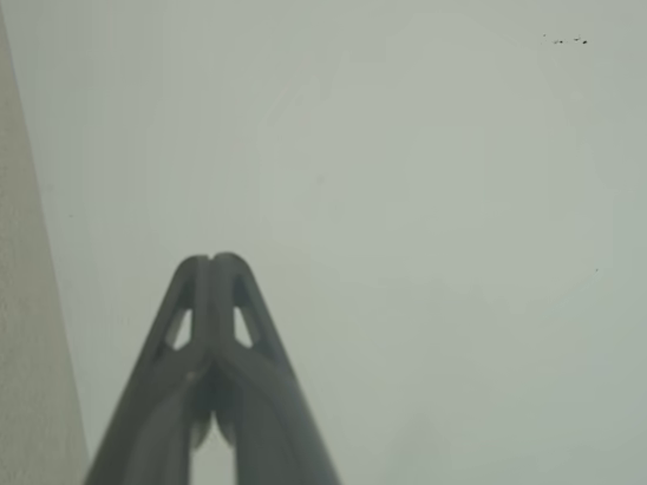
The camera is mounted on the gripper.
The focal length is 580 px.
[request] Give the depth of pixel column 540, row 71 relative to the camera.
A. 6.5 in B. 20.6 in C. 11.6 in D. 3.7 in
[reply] B.
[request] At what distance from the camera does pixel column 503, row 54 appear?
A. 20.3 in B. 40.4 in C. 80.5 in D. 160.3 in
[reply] A.
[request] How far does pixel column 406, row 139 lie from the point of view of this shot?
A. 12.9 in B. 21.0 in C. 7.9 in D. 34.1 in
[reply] B.
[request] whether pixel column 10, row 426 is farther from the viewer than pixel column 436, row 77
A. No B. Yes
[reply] A.
